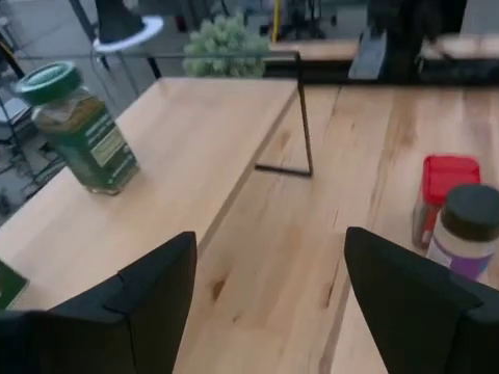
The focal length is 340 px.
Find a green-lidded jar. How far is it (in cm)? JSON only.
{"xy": [75, 123], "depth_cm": 25.0}
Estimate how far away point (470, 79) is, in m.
0.521
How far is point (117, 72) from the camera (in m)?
2.999
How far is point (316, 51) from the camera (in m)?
0.713
